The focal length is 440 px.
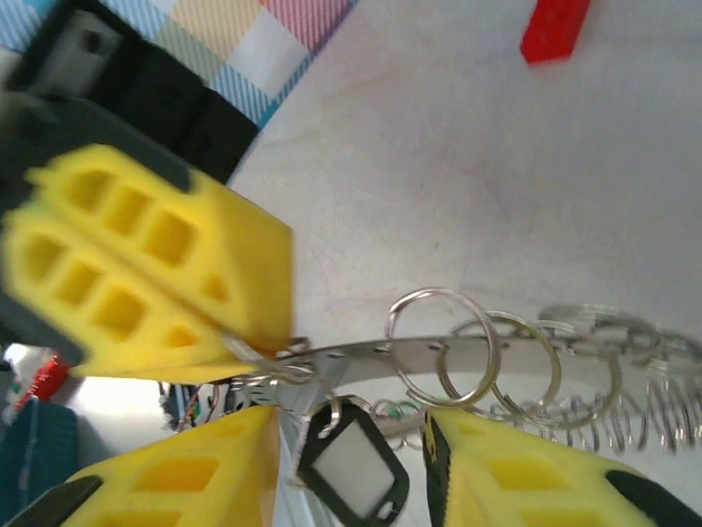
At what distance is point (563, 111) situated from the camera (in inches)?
11.71

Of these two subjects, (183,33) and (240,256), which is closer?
(240,256)

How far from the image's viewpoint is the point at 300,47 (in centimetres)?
62.6

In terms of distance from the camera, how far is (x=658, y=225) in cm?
23.2

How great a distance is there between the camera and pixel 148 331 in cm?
8.9

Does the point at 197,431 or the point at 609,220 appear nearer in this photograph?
the point at 197,431

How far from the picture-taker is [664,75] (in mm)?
261

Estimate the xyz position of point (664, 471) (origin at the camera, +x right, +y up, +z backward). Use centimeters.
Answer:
(13.8, -9.1, -19.4)

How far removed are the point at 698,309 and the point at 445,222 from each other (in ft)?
0.53

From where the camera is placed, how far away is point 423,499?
0.26 metres

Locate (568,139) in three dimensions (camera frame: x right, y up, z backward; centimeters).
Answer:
(14.2, 8.1, -28.7)

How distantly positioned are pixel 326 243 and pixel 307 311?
0.220 feet

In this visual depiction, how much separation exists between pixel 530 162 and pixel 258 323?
0.27 metres

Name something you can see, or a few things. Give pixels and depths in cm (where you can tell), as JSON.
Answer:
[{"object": "keyring", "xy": [516, 354]}, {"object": "black-headed key", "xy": [351, 466], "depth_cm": 10.0}]

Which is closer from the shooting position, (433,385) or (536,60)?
(433,385)

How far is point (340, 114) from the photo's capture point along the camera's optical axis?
1.597 feet

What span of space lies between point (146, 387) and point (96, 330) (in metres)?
0.52

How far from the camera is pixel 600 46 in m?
0.30
